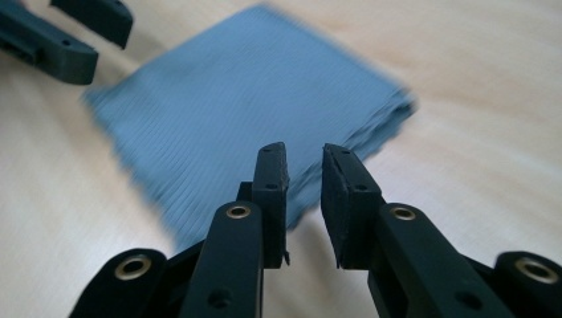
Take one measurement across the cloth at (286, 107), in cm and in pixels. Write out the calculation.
Real size ≈ 13.8 cm
Endpoints: (141, 183), (367, 66)
Apparent size = √((367 − 141)² + (183 − 66)²) = 254 px
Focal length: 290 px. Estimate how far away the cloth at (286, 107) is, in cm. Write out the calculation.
Depth = focal length × real size ÷ apparent size = 290 × 13.8 ÷ 254 = 15.8 cm
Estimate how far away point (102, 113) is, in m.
0.164
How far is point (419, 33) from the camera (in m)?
0.183
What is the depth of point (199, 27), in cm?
20.1
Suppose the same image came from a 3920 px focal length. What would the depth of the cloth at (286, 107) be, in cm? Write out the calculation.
Depth = focal length × real size ÷ apparent size = 3920 × 13.8 ÷ 254 = 213.0 cm
